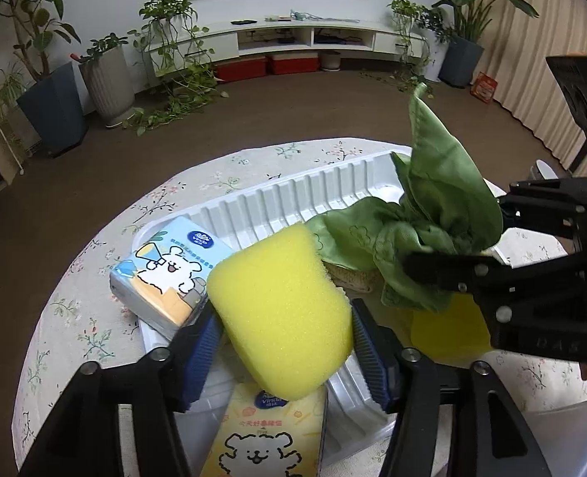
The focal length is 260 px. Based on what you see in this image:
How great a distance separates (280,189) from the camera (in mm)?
209

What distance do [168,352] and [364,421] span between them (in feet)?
0.383

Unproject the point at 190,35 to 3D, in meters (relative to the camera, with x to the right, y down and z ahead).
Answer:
(-0.554, -1.122, 1.001)

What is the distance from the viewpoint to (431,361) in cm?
6.9

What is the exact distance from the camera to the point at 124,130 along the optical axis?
116.6 centimetres

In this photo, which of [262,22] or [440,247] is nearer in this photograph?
[440,247]

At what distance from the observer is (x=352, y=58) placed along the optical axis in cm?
170.4

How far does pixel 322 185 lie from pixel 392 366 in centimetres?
17.6

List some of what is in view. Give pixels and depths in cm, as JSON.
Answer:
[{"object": "yellow sponge", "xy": [280, 310], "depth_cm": 9.9}, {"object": "white ribbed tray", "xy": [286, 199], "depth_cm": 21.6}, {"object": "TV shelf", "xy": [286, 39], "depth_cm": 142.6}, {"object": "floral cloth", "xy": [78, 318], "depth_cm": 15.3}]

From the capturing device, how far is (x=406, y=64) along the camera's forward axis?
1692mm

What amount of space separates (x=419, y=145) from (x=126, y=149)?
4.533ft

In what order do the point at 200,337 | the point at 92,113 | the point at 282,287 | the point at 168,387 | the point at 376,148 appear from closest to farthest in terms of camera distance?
1. the point at 168,387
2. the point at 200,337
3. the point at 282,287
4. the point at 376,148
5. the point at 92,113

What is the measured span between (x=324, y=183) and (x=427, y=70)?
7.668ft

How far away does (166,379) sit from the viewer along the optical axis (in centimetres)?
6.3

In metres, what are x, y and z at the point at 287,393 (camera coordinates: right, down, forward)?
(-0.002, 0.064, 0.093)

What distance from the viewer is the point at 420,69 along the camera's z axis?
1.680 meters

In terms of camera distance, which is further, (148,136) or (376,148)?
(148,136)

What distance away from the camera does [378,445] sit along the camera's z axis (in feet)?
0.391
